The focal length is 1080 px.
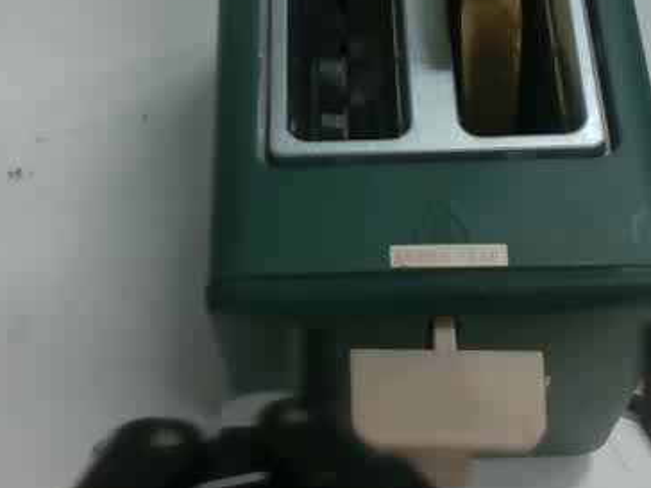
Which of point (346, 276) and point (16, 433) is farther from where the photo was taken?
point (16, 433)

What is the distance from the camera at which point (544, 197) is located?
285 mm

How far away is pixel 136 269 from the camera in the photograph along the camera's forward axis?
463 millimetres

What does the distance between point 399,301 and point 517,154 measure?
0.05m

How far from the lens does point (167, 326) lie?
45.1 centimetres

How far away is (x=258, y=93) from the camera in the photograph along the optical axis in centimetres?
30.0

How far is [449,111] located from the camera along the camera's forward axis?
29.8 cm

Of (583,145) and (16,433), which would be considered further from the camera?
(16,433)

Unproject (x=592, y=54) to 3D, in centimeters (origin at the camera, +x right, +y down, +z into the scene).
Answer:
(7.6, -5.4, 30.7)

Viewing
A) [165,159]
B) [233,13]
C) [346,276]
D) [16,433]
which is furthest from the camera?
[165,159]

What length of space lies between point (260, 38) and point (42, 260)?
0.20 m

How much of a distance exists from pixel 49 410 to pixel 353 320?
0.20m

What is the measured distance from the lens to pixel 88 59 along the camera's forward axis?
512 millimetres

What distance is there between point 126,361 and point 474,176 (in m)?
0.21

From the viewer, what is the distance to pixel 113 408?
1.432 feet

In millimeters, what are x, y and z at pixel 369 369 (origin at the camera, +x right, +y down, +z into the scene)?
(11, 32, 284)

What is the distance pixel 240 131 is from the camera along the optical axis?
0.30 m

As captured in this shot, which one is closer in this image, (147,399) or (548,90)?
(548,90)

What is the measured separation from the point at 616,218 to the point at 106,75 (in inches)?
11.71

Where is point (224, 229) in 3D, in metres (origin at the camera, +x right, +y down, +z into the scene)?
(-0.027, -0.004, 0.286)

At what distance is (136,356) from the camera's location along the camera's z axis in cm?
44.5

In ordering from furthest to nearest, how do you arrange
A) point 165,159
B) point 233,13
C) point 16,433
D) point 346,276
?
1. point 165,159
2. point 16,433
3. point 233,13
4. point 346,276

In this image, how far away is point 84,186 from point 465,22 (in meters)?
0.23
